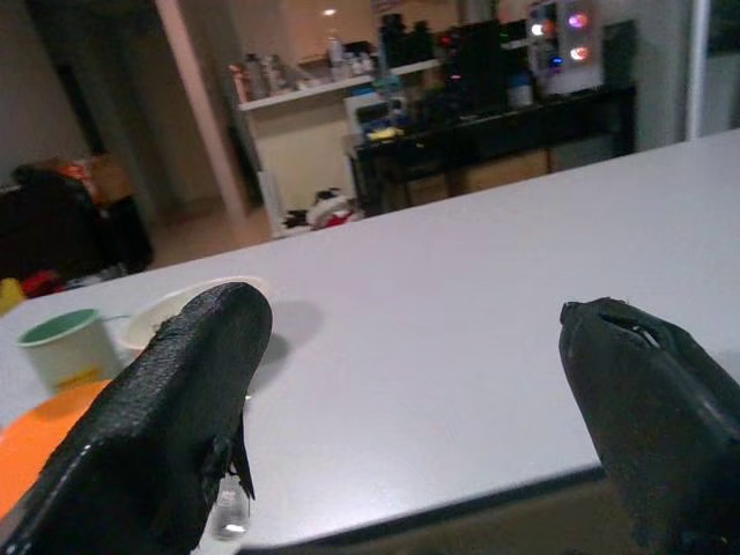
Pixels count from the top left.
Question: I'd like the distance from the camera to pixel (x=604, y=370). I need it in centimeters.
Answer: 8.3 cm.

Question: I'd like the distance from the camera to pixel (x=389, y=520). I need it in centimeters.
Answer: 26.9 cm.

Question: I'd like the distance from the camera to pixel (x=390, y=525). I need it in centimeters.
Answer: 27.4 cm.

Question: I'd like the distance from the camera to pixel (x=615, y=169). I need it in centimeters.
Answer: 87.9 cm.

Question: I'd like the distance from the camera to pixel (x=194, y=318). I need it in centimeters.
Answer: 7.5 cm.

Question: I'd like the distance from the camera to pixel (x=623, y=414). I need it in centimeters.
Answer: 7.8 cm.

